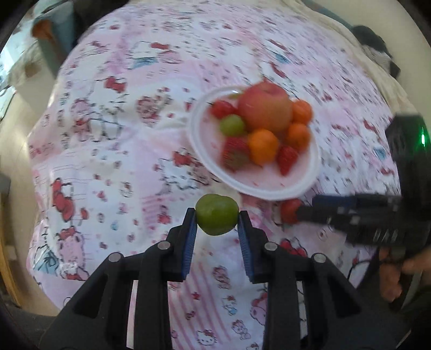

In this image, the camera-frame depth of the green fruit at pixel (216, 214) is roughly 111 millimeters.
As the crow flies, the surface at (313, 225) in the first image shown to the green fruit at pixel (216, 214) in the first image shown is 164 millimeters.
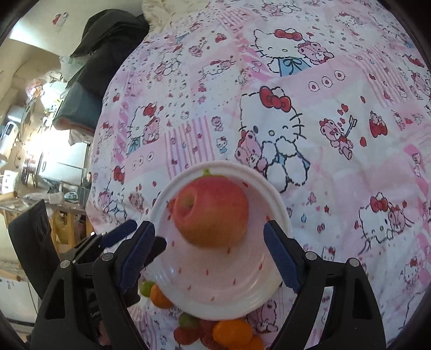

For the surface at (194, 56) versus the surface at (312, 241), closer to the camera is the surface at (312, 241).
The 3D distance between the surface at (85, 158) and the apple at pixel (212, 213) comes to 2773 millimeters.
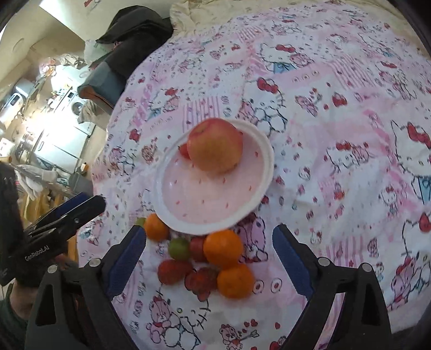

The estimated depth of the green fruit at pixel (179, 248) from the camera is 201 millimeters.
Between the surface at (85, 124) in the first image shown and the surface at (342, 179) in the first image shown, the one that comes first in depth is the surface at (85, 124) in the first image shown.
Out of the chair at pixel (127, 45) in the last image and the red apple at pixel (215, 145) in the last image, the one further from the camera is the chair.
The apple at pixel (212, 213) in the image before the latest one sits 145 millimeters from the camera.
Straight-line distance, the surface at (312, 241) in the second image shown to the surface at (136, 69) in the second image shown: 607 millimeters.
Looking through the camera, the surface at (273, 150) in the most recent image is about 236 millimeters away.
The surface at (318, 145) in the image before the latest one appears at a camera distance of 146 millimeters.
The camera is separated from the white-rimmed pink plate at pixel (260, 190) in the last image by 203 millimeters.
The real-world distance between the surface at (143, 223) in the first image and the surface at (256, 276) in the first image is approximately 136 millimeters.
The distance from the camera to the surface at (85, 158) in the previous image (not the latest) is 2085 millimeters.
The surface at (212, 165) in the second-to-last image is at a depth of 210 millimeters.
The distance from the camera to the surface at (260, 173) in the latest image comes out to 225 millimeters.
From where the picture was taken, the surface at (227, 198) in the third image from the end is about 123 millimeters away.
